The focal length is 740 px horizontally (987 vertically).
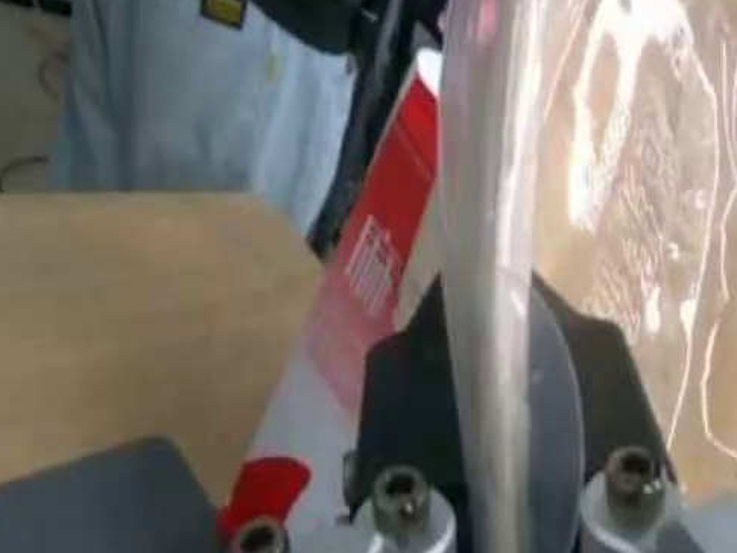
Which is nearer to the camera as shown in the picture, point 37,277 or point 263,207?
point 37,277

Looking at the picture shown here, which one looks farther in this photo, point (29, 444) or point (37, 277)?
point (37, 277)

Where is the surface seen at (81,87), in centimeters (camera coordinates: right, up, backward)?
(-35.6, 17.9, -93.5)

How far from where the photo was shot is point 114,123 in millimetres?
904

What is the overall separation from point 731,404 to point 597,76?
0.067m

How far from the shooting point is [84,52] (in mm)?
925

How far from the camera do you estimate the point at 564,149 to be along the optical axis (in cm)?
16.2

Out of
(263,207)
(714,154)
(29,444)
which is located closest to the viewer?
(714,154)

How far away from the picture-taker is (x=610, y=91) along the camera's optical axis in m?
0.164

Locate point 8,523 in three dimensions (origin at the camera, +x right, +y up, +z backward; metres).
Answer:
(-0.212, -0.109, -0.448)

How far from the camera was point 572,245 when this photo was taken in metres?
0.164

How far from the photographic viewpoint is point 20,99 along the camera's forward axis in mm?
2078

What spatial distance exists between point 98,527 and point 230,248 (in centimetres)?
31.9

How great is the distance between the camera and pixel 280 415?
0.463 m

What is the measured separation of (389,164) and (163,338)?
0.955 ft

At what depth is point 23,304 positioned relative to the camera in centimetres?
57.4

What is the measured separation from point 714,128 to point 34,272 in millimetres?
557

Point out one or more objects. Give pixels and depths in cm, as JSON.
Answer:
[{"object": "bowl", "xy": [696, 84], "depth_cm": 16.8}]
